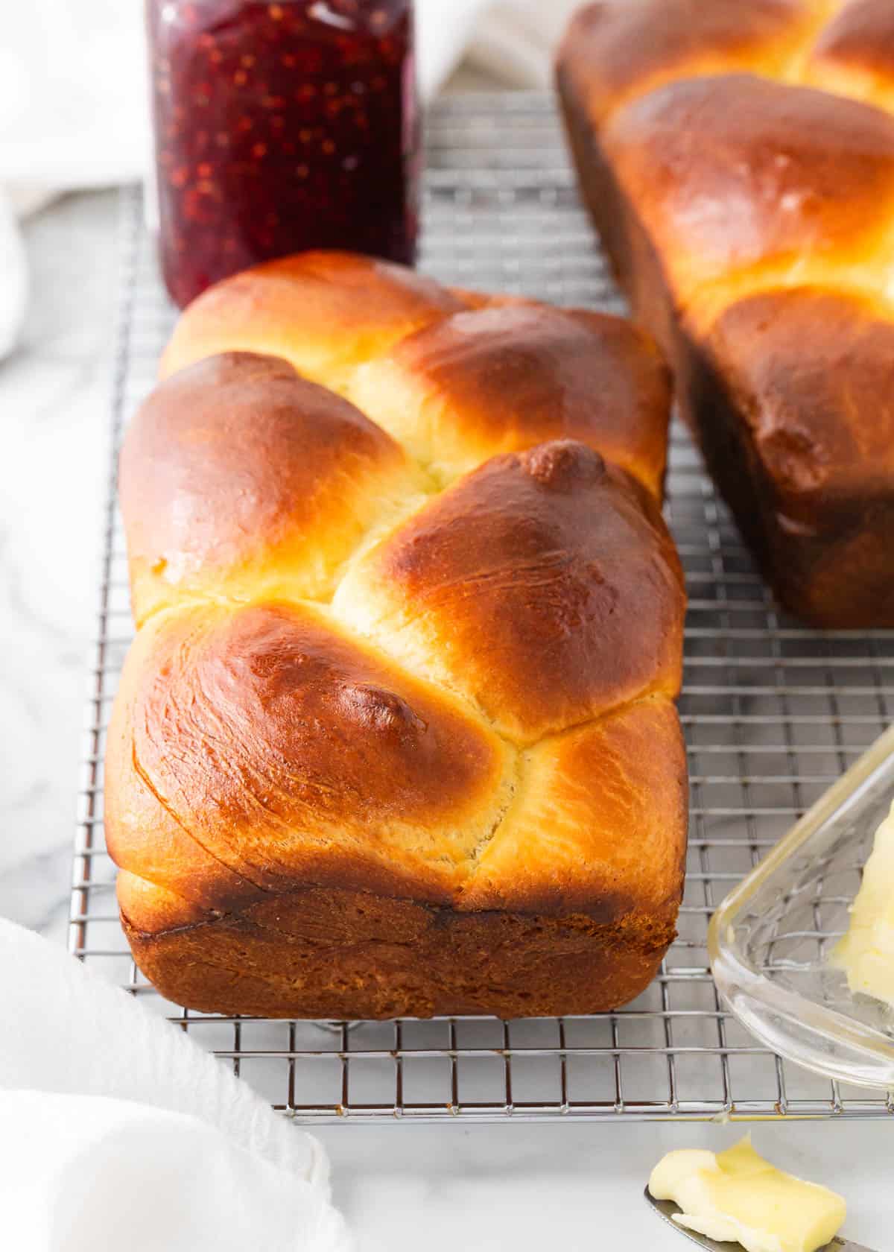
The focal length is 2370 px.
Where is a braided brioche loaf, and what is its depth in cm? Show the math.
Pixel: (399, 653)
Edges: (387, 265), (406, 1010)
Apparent size = sqrt((406 - 387)^2 + (1010 - 265)^2) = 745 px
True size ≈ 16.5 cm
Distance from the camera = focal length * true size / apparent size = 2370 * 16.5 / 745 = 52.5 cm
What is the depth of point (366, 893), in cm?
49.9
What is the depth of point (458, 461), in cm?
57.8
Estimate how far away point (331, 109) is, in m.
0.66
